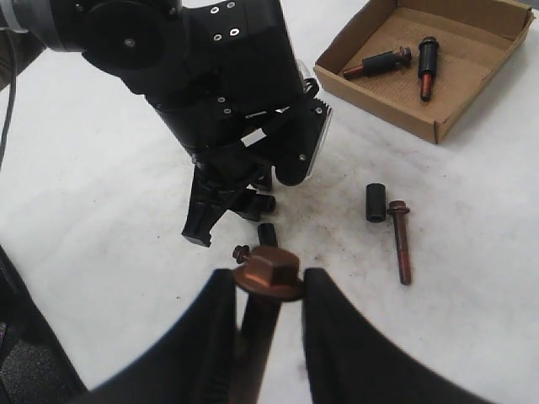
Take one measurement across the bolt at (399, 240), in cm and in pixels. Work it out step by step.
True span ≈ 7.2 cm
Endpoints: (398, 200), (400, 280)
Span in pixels = √((400 - 398)² + (280 - 200)²) = 80 px
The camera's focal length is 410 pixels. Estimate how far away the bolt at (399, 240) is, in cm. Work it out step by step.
Distance from the camera = focal length · true span / span in pixels = 410 · 7.2 / 80 = 36.9 cm
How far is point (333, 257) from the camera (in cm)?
39.4
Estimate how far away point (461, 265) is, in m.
0.35
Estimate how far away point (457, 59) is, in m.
0.44
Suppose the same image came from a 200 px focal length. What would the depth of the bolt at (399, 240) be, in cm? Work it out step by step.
Distance from the camera = focal length · true span / span in pixels = 200 · 7.2 / 80 = 18.0 cm
